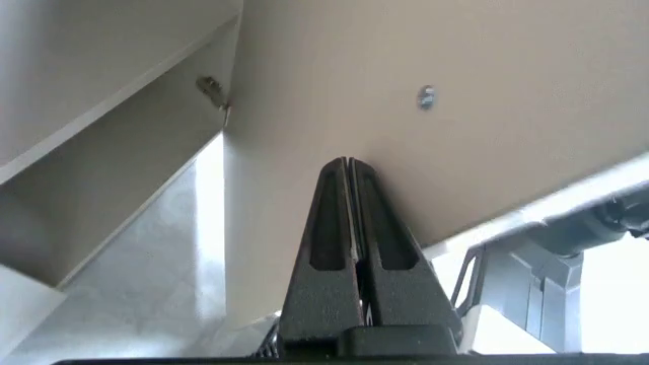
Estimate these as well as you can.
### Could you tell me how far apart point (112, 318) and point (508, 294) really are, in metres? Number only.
0.623

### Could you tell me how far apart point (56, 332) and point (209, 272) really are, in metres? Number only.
0.257

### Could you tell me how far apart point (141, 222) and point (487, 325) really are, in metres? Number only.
0.631

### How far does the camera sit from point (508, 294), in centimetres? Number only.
33.3

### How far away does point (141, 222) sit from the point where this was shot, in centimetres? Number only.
65.8

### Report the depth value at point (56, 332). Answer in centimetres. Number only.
53.7

